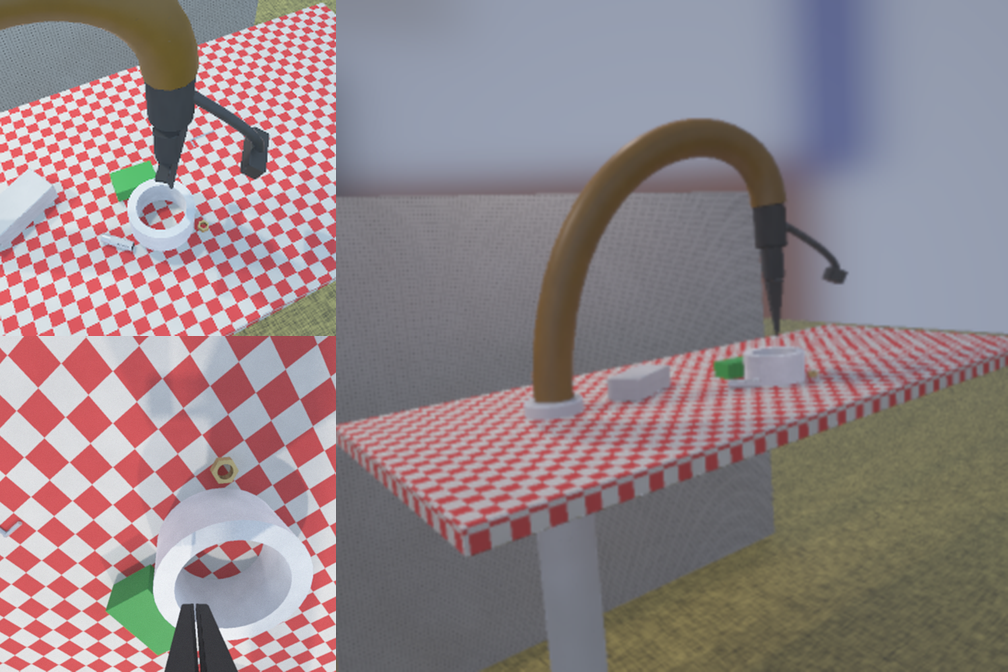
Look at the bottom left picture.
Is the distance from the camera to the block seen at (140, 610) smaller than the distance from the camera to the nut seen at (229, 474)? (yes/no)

no

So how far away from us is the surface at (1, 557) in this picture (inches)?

~7.6 inches

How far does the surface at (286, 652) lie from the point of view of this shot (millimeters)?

~249 millimeters

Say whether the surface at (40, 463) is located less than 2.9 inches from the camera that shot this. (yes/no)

no

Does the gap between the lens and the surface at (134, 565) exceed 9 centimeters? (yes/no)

yes

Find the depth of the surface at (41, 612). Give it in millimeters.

~221 millimeters

